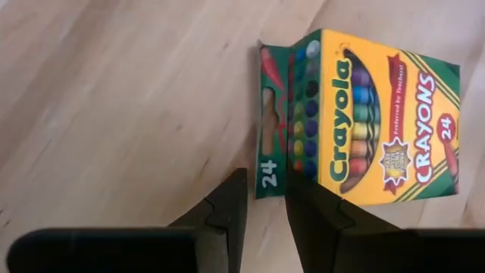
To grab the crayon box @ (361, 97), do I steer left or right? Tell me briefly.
To grasp the crayon box @ (361, 97), the jaws have to slide right.
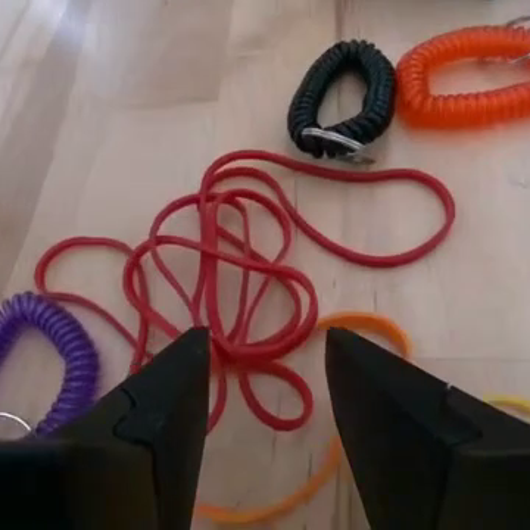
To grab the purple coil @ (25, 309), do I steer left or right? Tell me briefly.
To grasp the purple coil @ (25, 309), the jaws have to slide left.
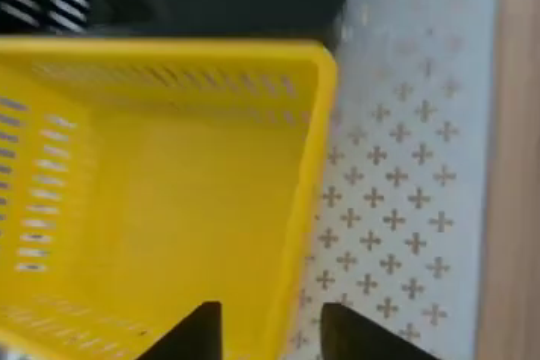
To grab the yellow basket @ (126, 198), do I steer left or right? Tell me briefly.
To grasp the yellow basket @ (126, 198), the jaws have to slide left.
